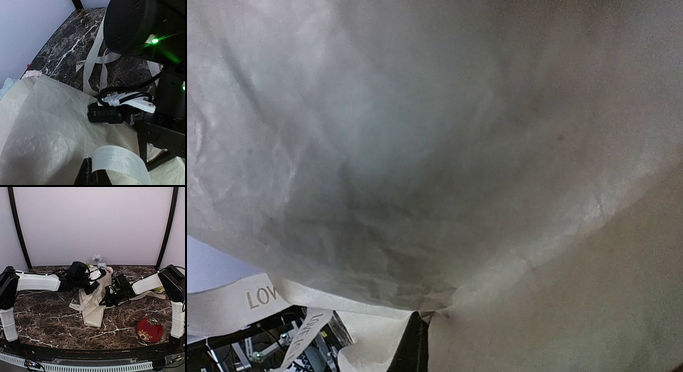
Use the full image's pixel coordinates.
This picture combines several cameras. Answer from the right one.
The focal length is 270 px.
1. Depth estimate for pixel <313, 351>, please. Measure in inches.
27 inches.
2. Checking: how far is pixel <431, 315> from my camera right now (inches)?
4 inches.
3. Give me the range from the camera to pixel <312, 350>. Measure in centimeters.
68 centimeters.
